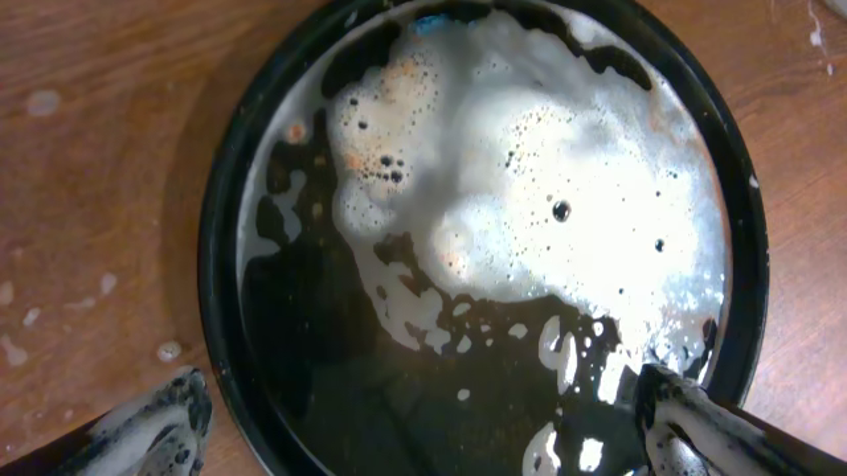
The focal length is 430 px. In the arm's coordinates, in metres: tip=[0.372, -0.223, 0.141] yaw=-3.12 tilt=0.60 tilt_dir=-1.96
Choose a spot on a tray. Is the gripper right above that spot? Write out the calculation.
Tray: at (331, 357)
Spot straight below the gripper: (351, 323)
Error right in the image ≈ -0.010 m
Error up in the image ≈ -0.018 m
Image right, in the arm's axes = (cos(yaw), sin(yaw)) = (cos(-3.12), sin(-3.12)) = (-1.000, -0.022)
Image up, in the arm's axes = (-sin(yaw), cos(yaw)) = (0.022, -1.000)
Move = error right × image right + error up × image up = -0.010 × (-1.000, -0.022) + (-0.018) × (0.022, -1.000) = (0.010, 0.018) m
New position = tip + move = (0.372, -0.223) + (0.010, 0.018) = (0.382, -0.205) m
Distance to move = √(0.010² + 0.018²) = 0.021 m
Lined up (within 0.02 m)? 0.021 ≥ 0.02, so no
